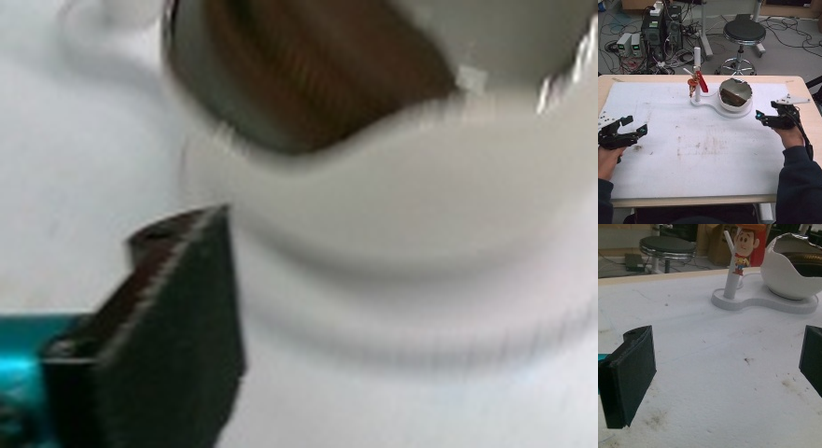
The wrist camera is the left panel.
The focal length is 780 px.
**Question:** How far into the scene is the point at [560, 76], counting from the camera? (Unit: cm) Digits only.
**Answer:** 16.6

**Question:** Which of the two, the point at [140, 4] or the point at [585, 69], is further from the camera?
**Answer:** point at [140, 4]

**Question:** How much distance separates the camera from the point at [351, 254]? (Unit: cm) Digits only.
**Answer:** 21.0

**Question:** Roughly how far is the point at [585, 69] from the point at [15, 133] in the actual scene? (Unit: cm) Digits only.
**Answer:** 22.0

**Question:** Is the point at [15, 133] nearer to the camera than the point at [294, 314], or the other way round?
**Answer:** point at [294, 314]

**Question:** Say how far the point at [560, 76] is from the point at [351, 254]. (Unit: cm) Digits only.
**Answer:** 7.4

